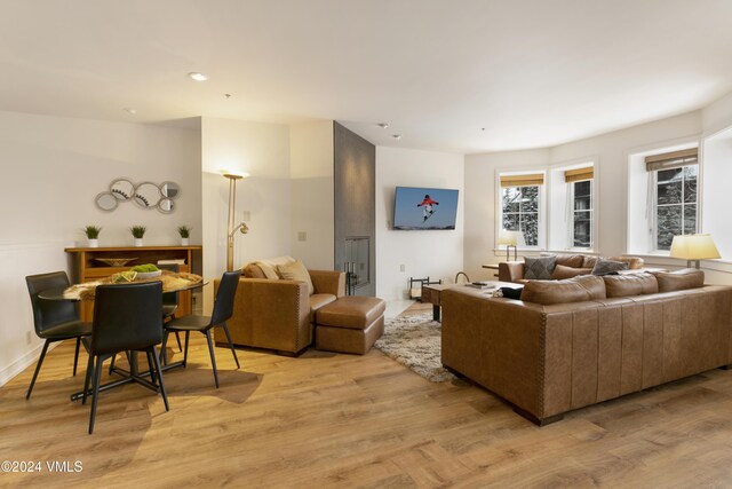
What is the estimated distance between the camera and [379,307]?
383cm

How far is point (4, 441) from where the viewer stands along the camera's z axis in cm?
204

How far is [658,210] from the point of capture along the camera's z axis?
16.6ft

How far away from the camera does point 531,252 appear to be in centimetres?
644

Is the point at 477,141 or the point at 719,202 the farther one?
the point at 477,141

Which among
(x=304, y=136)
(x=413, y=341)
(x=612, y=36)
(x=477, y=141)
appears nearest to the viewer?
(x=612, y=36)

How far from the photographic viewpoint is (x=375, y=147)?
6090 millimetres

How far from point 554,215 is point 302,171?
4388mm

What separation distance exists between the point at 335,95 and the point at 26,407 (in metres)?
3.57

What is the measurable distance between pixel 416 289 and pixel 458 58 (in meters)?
4.08

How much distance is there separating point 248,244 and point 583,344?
3.80m

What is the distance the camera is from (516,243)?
236 inches

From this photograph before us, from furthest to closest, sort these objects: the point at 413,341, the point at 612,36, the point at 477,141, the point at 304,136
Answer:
the point at 477,141 → the point at 304,136 → the point at 413,341 → the point at 612,36

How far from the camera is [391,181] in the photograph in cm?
624

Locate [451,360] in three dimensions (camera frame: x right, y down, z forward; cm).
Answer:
(68, 93, 289)

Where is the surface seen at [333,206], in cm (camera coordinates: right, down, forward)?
(-42, -49, 466)

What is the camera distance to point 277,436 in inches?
81.9

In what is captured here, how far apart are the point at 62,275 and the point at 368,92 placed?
3.22 metres

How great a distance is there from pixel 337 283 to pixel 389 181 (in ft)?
8.74

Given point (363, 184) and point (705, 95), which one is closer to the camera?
point (705, 95)

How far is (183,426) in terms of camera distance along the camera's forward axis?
2193 millimetres

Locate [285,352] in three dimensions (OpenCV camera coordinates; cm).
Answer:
(-77, 103, 344)
